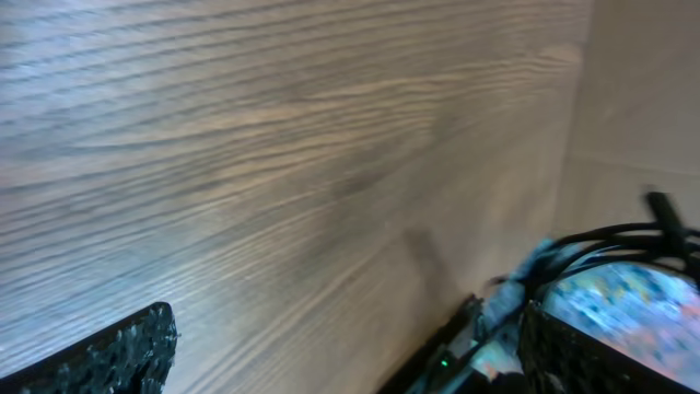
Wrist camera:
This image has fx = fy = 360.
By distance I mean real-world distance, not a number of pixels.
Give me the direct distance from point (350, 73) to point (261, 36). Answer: Best guess: 0.081 m.
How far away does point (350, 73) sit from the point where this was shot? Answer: Estimated at 0.277 m.
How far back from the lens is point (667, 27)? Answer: 0.619 m or so.
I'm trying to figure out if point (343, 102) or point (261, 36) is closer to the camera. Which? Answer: Point (261, 36) is nearer.
